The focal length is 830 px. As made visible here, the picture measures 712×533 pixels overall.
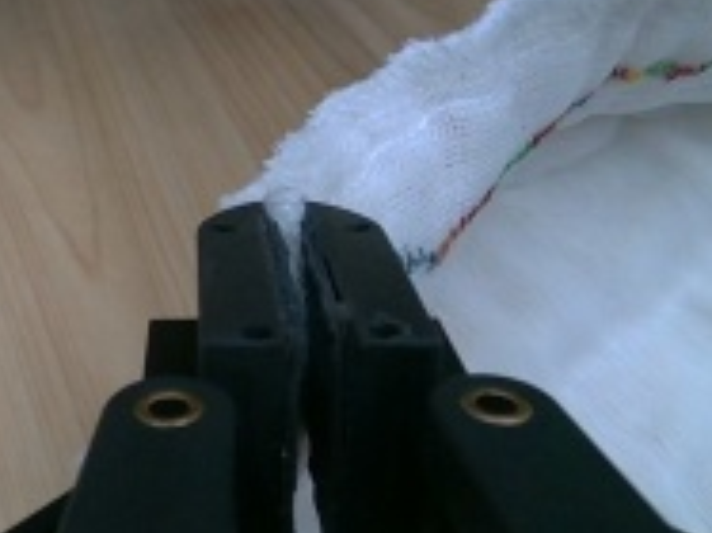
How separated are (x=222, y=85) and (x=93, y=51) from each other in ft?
0.12

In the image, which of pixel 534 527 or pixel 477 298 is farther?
pixel 477 298

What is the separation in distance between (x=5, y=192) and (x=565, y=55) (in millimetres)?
130

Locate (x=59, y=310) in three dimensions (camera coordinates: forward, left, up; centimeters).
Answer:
(17.4, 6.5, -1.0)

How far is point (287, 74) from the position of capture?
22.7 centimetres

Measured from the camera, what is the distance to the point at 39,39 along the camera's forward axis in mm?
208

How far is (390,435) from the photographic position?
80 mm

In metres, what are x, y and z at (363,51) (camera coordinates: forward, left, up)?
(0.240, -0.002, 0.062)

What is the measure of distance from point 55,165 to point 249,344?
0.438 feet

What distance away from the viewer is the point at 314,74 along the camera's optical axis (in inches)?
9.05

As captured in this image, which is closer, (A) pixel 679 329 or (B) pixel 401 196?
(B) pixel 401 196

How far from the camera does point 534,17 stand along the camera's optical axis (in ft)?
0.60

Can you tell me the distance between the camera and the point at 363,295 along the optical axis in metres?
0.09

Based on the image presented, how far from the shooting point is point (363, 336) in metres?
0.08

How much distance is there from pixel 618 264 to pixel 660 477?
5.3cm

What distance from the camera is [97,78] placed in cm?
20.7

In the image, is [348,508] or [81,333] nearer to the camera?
[348,508]
